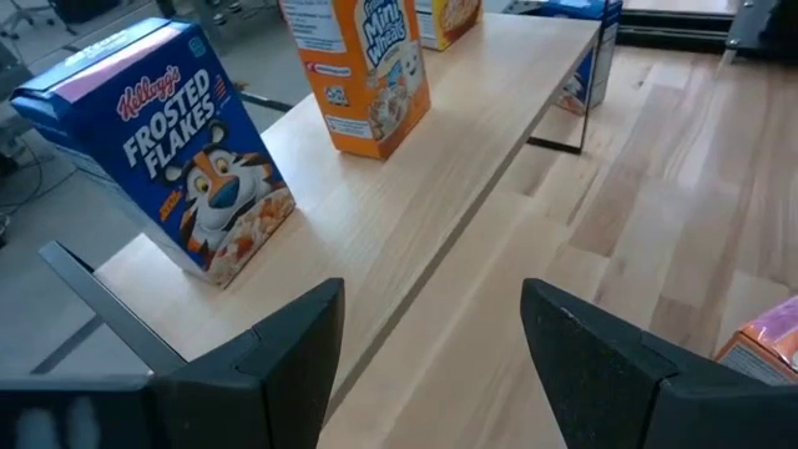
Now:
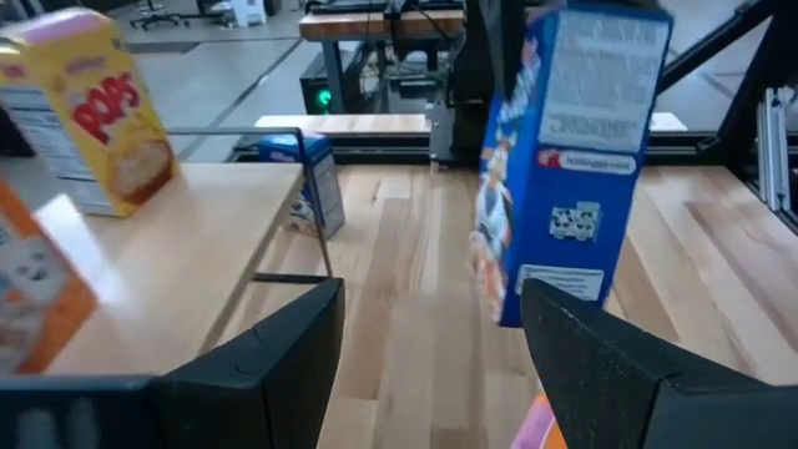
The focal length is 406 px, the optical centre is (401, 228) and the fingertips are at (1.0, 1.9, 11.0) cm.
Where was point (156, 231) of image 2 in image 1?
[457, 71]
